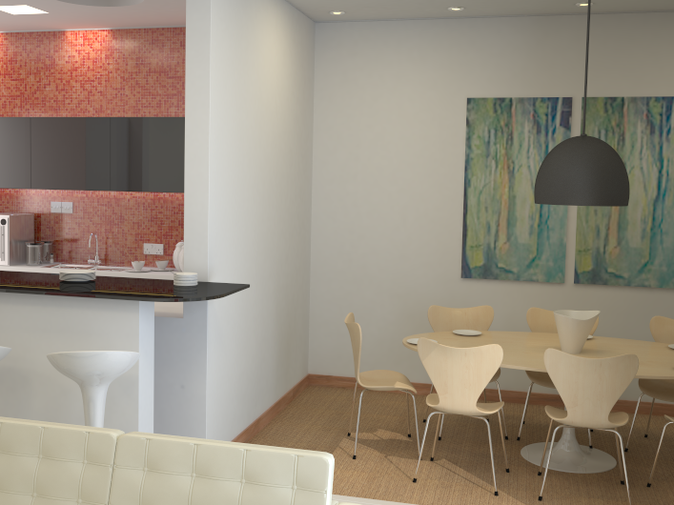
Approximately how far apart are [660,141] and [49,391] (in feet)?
16.1

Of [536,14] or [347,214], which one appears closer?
[536,14]

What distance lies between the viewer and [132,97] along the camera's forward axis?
771 cm

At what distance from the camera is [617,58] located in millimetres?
6777

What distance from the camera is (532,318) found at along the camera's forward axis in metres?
6.47

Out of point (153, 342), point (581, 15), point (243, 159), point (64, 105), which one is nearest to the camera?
point (153, 342)

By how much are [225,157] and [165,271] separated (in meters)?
2.54

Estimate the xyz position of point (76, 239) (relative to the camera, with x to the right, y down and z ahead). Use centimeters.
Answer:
(-249, -12, 795)

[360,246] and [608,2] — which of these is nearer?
[608,2]

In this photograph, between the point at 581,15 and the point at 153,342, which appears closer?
the point at 153,342

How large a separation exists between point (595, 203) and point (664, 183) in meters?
1.71

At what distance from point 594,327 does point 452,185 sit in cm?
166

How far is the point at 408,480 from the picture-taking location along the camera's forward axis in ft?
17.3

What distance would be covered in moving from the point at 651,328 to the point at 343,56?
3303 mm

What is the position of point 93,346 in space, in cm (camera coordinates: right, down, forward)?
(-132, 51, 455)

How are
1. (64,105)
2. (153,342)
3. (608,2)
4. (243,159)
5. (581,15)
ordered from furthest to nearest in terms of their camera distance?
(64,105)
(581,15)
(608,2)
(243,159)
(153,342)

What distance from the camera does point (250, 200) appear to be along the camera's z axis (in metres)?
5.76

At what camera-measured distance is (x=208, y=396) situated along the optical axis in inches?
202

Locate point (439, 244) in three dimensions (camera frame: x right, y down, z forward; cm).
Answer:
(86, -7, 721)

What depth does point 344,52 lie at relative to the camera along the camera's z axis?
7244 millimetres

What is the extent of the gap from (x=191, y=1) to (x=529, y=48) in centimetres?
314

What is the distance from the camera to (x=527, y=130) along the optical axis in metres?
6.95

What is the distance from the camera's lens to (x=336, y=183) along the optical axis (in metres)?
7.36
